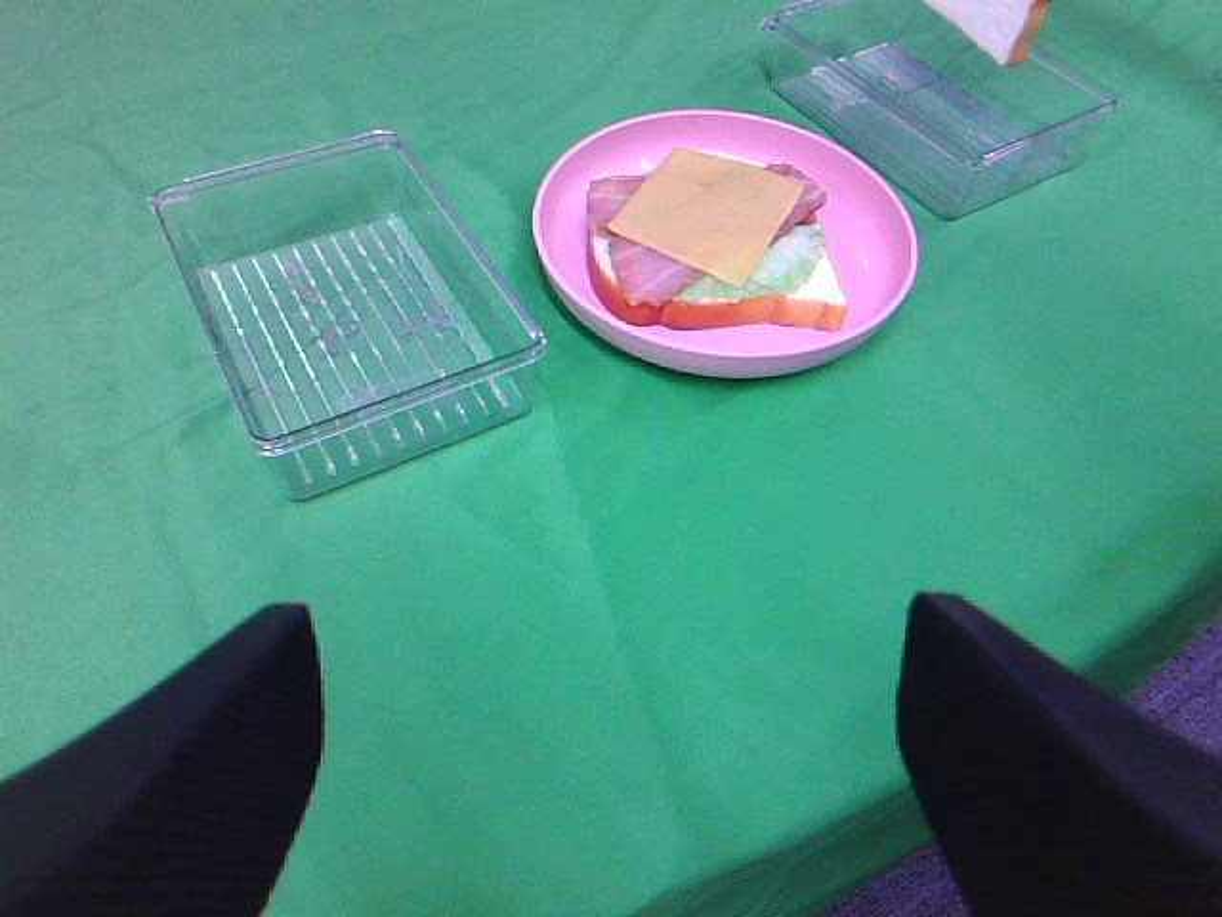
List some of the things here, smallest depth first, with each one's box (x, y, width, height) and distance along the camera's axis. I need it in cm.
clear plastic container: [151, 130, 395, 369], 49.5 cm
bread slice: [588, 222, 260, 109], 49.8 cm
sandwich: [588, 149, 260, 182], 50.8 cm
pink plate: [533, 109, 385, 269], 54.0 cm
clear plastic container: [762, 0, 355, 218], 67.7 cm

